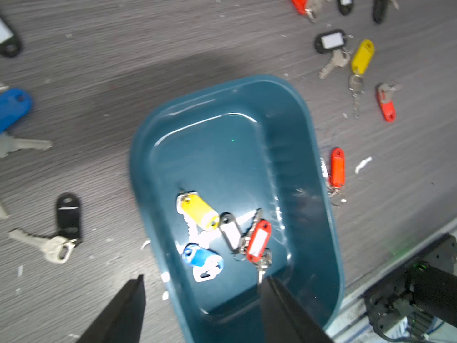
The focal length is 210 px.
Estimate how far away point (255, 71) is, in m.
0.24
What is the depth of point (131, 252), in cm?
21.7
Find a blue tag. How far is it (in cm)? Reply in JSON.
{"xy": [9, 107], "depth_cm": 17.6}
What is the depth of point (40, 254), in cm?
19.5
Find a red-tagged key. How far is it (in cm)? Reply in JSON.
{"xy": [261, 235], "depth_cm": 25.0}
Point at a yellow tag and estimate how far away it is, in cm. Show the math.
Pixel: (365, 51)
Edge pixels: (354, 73), (371, 41)
Span in the image = sqrt((371 - 354)^2 + (73 - 41)^2) = 36 px
Physical span ≈ 5.0 cm
Depth = focal length * physical span / span in the image = 210 * 5.0 / 36 = 29.2 cm
